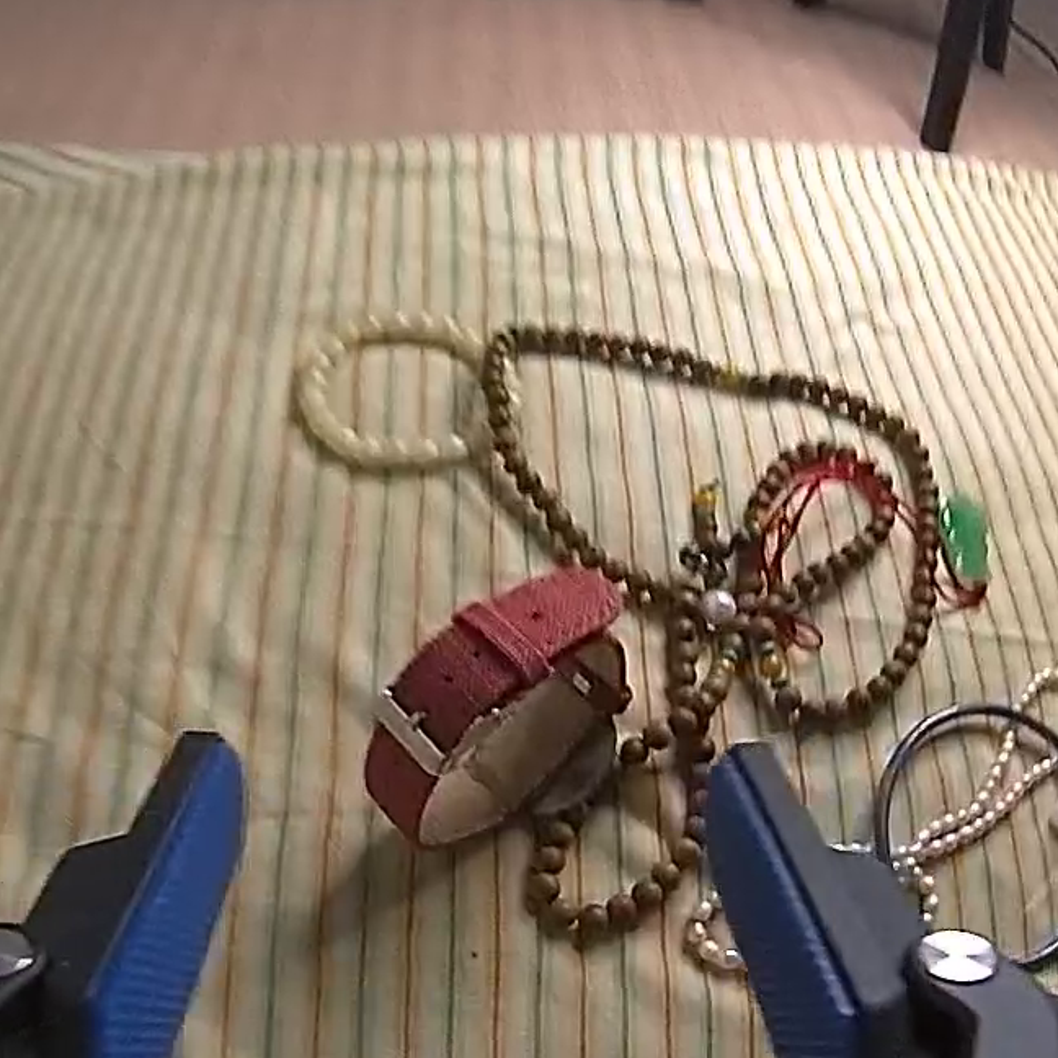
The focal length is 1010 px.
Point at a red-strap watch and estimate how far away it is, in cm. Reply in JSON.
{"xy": [520, 684], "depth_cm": 17.5}
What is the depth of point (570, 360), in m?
0.29
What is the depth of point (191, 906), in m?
0.09
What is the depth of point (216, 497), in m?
0.25
